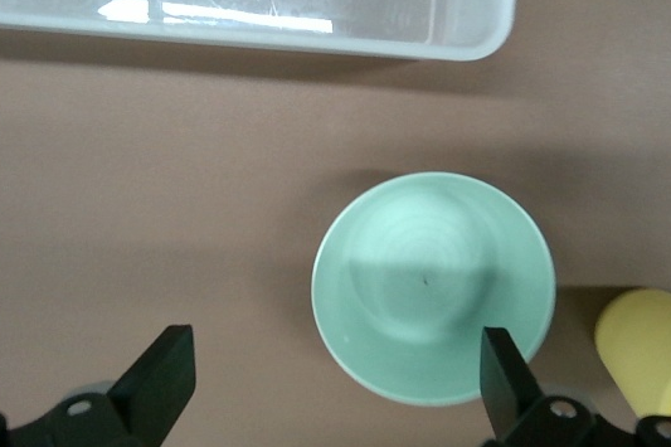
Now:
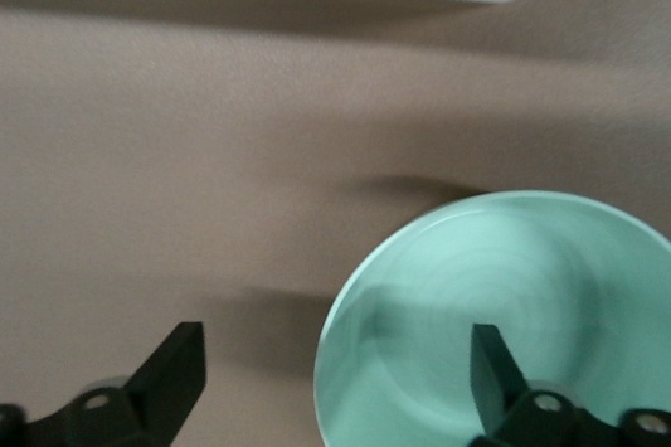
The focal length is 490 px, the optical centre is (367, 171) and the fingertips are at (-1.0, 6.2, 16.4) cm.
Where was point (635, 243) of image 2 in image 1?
[509, 212]
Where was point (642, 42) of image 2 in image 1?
[513, 84]
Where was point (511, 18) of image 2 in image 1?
[432, 68]
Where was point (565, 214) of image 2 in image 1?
[468, 191]
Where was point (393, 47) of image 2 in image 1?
[358, 87]
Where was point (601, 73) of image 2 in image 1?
[488, 103]
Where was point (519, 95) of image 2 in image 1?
[438, 118]
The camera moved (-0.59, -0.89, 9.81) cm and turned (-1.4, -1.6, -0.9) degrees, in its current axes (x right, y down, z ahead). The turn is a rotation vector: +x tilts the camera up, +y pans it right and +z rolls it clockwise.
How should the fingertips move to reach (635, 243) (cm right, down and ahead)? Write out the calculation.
In image 1: (509, 212)
Lens distortion: small
With the camera's turn undone = (509, 212) rotated by (1.4, 1.6, 0.9) degrees = (523, 203)
Disparity in x = 523 - 635 = -112 px
Pixels from centre = 523 - 367 = 156 px
Depth = (focal length · move right - pixels from centre · move ahead) / disparity = (490 · (-0.59) - 156 · 9.81) / (-112) = (-289.1 - 1530.36) / (-112) = -1819.46 / (-112) = 16.2 cm
Right of the camera = (x - centre x) · depth / focal length = (635 - 367) · 16.2 / 490 = 8.9 cm
Down from the camera = (y - centre y) · depth / focal length = (243 - 171) · 16.2 / 490 = 2.4 cm
Offset = (right, down, depth) - fingertips = (8.9, 2.4, 16.2) - (-1.0, 6.2, 16.4) = (9.9, -3.8, -0.2) cm
Between the fingers? no
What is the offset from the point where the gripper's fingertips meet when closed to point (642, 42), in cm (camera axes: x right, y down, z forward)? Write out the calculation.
In image 1: (513, 84)
Lens distortion: small
With the camera's turn undone = (513, 84) rotated by (1.4, 1.6, 0.9) degrees = (530, 73)
Disparity in x = 530 - 642 = -112 px
Pixels from centre = 530 - 367 = 163 px
Depth = (focal length · move right - pixels from centre · move ahead) / disparity = (490 · (-0.59) - 163 · 9.81) / (-112) = (-289.1 - 1599.03) / (-112) = -1888.13 / (-112) = 16.9 cm
Right of the camera = (x - centre x) · depth / focal length = (642 - 367) · 16.9 / 490 = 9.5 cm
Down from the camera = (y - centre y) · depth / focal length = (42 - 171) · 16.9 / 490 = -4.4 cm
Offset = (right, down, depth) - fingertips = (9.5, -4.4, 16.9) - (-1.0, 6.2, 16.4) = (10.5, -10.6, 0.5) cm
Between the fingers? no
